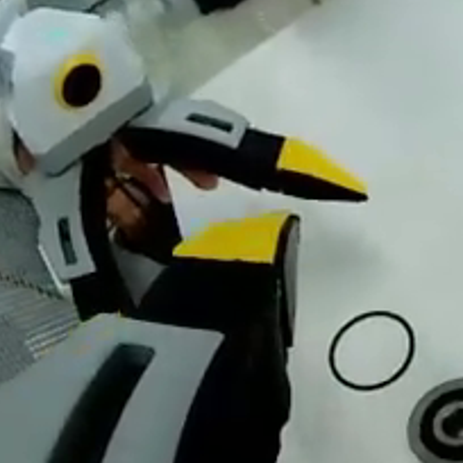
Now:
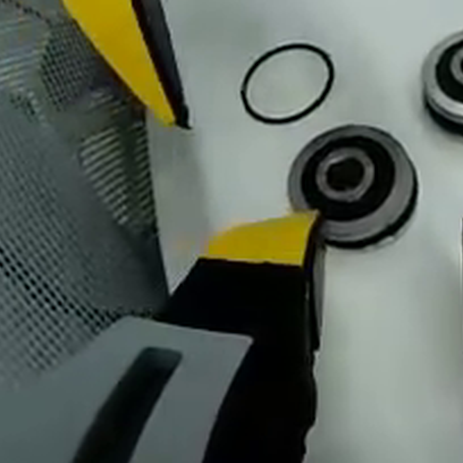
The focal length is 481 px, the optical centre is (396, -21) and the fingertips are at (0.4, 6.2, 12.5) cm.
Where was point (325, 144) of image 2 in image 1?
[432, 401]
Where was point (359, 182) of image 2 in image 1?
out of view
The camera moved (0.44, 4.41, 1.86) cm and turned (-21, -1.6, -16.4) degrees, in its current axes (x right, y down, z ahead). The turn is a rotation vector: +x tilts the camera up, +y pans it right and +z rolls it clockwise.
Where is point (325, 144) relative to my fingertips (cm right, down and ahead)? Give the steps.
In image 1: (432, 401)
Lens distortion: too large to triangulate
Depth by eye ≈ 15.6 cm
Right of the camera ≈ -2.4 cm
Down from the camera ≈ 5.6 cm
Offset = (right, down, depth) − fingertips = (-2.4, 5.6, 15.6) − (0.4, 6.2, 12.5) = (-2.8, -0.6, 3.1) cm
Between the fingers? no
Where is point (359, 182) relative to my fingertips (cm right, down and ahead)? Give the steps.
In image 1: out of view, so can't triangulate
Depth by eye ≈ 14.2 cm
Right of the camera ≈ -1.2 cm
Down from the camera ≈ 6.4 cm
Offset = (right, down, depth) − fingertips = (-1.2, 6.4, 14.2) − (0.4, 6.2, 12.5) = (-1.6, 0.2, 1.7) cm
Between the fingers? no
